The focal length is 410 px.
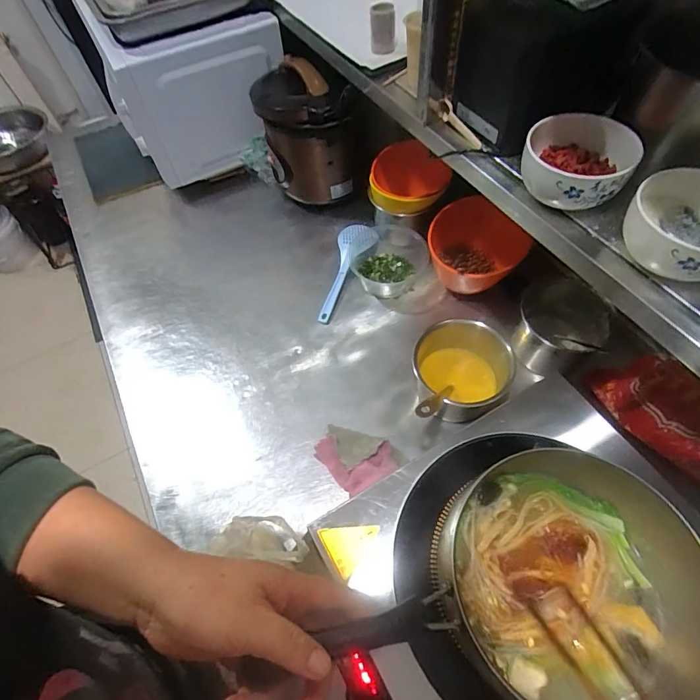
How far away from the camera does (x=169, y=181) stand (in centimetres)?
87.4

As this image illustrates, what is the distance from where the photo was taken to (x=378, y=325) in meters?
0.736

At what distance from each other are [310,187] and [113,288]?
0.435 metres

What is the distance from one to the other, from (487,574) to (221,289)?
64.0 cm

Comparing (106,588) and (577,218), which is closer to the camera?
(106,588)

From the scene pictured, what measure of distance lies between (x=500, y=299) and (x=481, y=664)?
0.537m

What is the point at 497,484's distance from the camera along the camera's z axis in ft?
1.411

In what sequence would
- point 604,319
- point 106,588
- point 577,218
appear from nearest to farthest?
point 106,588 → point 577,218 → point 604,319

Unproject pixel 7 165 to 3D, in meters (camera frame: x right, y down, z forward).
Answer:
(-1.296, -0.697, 1.560)

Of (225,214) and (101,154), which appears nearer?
(225,214)

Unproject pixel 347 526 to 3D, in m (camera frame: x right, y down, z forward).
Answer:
(-0.002, 0.191, 0.445)

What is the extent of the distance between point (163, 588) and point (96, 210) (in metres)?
0.919

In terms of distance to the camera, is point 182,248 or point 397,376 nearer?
point 397,376

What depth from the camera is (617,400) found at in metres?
0.578

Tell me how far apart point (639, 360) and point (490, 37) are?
48.0 centimetres

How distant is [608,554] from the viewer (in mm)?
394

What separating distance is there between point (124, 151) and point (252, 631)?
3.787ft

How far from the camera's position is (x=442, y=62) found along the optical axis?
0.495m

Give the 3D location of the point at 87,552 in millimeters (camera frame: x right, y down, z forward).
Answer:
(-177, 137, 278)

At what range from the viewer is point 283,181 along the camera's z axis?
2.806 feet

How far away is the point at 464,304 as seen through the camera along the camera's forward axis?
0.738m

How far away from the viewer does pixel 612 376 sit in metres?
0.620

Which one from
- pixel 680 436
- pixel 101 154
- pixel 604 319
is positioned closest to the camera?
pixel 680 436
